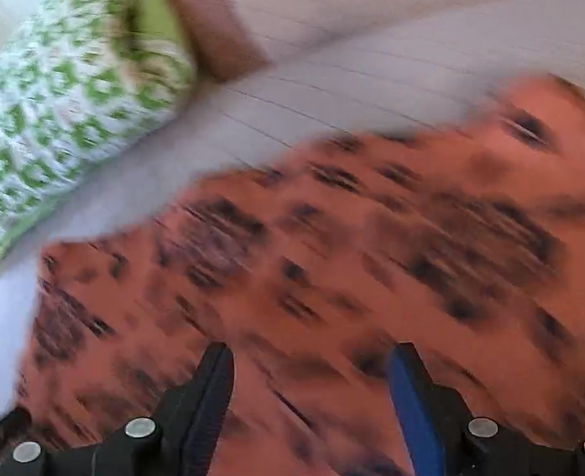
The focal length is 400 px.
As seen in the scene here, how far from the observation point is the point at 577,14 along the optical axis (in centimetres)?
27.5

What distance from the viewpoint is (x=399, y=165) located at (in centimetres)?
24.1

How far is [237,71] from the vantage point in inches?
19.31

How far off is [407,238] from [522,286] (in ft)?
0.22

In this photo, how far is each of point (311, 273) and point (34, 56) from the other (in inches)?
18.10

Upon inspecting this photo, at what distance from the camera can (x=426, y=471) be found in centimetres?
7.1

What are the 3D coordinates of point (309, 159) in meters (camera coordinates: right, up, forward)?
(0.012, 0.056, 0.282)

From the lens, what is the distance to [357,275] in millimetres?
211

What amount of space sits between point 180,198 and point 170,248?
4.9 centimetres

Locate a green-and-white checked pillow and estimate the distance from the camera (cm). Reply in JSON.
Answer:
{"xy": [66, 112], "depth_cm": 40.0}

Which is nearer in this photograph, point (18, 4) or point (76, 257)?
point (76, 257)

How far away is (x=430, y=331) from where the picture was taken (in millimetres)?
173

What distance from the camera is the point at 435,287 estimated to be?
185 mm

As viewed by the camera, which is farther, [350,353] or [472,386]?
[350,353]

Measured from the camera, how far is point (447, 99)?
0.944 ft

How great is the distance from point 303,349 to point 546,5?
40.8cm

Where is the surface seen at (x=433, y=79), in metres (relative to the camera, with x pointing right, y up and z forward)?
(0.120, 0.137, 0.310)
